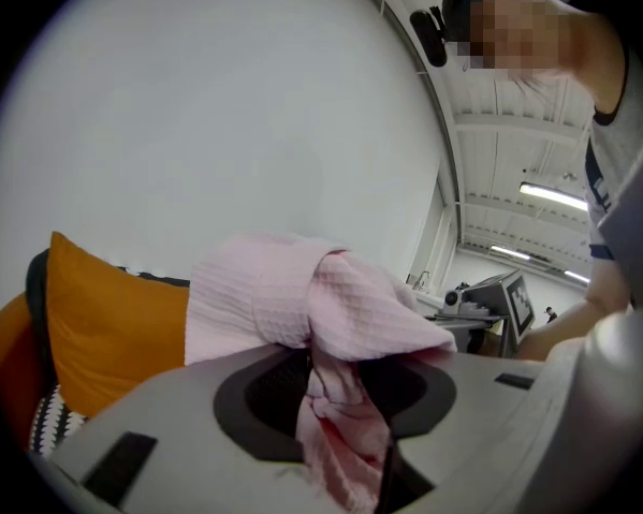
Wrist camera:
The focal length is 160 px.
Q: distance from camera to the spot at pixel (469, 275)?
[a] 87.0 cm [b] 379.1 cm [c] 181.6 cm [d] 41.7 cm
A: [b] 379.1 cm
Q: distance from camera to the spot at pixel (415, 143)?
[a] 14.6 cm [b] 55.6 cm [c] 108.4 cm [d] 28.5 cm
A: [c] 108.4 cm
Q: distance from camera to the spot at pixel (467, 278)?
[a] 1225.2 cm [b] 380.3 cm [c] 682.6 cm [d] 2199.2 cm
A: [b] 380.3 cm
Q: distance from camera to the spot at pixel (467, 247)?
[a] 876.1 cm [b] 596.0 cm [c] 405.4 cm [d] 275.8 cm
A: [c] 405.4 cm
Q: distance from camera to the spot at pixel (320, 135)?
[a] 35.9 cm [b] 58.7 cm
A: [b] 58.7 cm
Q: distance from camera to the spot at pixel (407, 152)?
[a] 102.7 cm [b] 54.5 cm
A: [a] 102.7 cm
